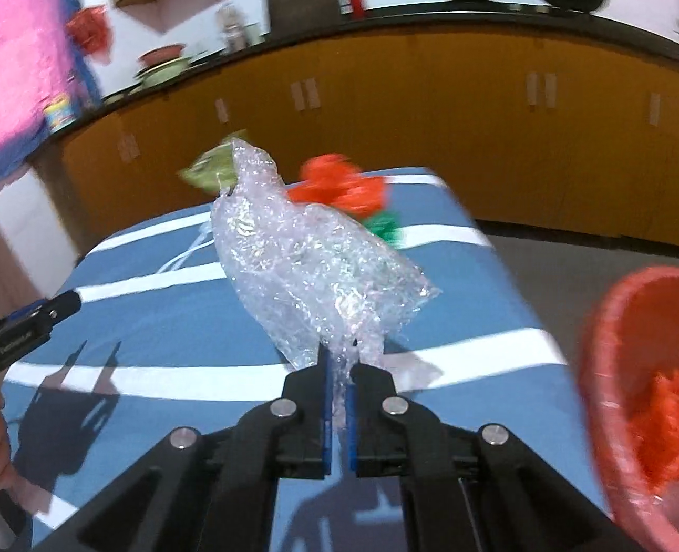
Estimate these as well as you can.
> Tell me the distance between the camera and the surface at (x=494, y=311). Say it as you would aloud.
Twenty-one centimetres
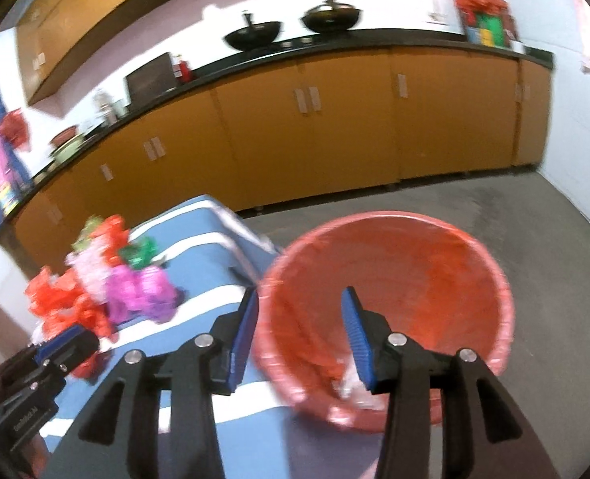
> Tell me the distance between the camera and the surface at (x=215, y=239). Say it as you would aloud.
Thirty-eight centimetres
